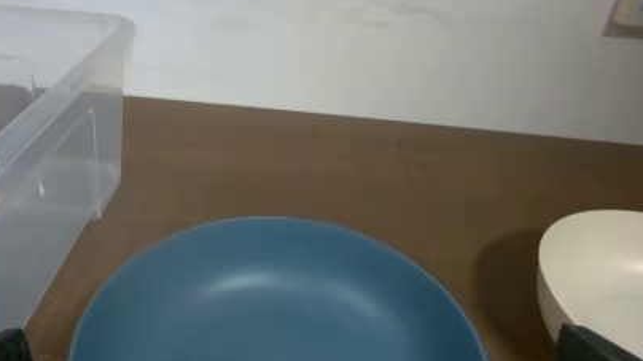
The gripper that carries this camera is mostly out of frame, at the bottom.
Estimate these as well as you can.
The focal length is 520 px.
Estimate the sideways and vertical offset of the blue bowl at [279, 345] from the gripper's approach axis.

Left: 0.003 m; down: 0.157 m.

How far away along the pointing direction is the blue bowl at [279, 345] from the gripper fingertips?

0.168 m.

